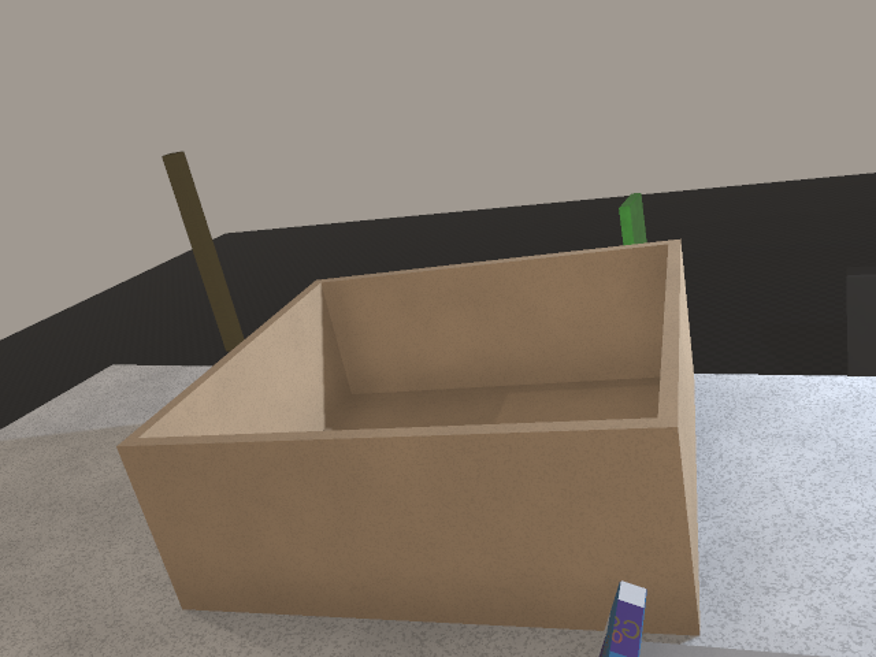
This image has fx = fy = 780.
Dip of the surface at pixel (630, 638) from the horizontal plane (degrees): 20
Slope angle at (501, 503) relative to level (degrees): 90
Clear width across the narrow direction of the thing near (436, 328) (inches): 9.6
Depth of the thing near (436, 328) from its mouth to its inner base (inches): 4.1
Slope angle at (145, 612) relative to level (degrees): 0
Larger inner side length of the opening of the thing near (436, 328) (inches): 10.8
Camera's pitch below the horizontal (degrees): 21
